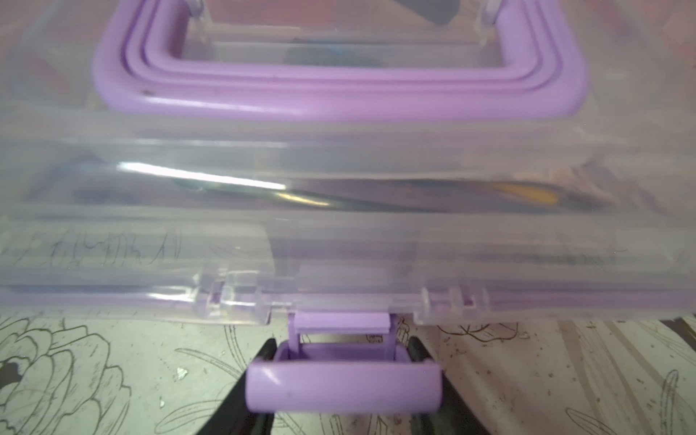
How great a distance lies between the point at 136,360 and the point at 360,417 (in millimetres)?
127

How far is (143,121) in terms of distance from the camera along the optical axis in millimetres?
61

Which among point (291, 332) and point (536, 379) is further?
point (536, 379)

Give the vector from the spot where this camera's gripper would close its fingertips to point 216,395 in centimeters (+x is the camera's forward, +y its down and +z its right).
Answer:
(3.4, 4.0, -6.7)

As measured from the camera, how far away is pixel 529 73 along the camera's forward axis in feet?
0.20

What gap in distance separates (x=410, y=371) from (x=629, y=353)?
0.573ft

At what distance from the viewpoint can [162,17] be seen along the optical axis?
6.2cm

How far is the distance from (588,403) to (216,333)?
0.21 m

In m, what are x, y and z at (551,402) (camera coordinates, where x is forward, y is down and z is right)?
(0.130, 0.094, 0.112)

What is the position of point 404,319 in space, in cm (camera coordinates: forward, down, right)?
(14.8, 6.0, 3.8)

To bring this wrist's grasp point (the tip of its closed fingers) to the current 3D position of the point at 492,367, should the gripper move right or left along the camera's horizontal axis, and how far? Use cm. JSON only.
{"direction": "right", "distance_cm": 8.4}

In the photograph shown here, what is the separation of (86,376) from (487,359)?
0.22 meters

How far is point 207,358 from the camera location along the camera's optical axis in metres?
0.14

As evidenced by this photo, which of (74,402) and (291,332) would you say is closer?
(291,332)

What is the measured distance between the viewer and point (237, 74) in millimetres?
56

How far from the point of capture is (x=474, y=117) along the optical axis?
59 mm

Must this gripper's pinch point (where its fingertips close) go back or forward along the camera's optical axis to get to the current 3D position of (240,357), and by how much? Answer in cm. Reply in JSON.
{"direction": "forward", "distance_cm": 4.2}

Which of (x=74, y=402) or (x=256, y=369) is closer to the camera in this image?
(x=256, y=369)

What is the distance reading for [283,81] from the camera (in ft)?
0.18

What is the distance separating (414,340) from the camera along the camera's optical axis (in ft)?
0.28

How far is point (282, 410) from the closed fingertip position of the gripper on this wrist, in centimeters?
3.9

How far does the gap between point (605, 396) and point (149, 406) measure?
243mm

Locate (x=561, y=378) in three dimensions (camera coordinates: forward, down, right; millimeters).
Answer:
(135, 86, 122)

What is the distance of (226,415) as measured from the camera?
61 mm
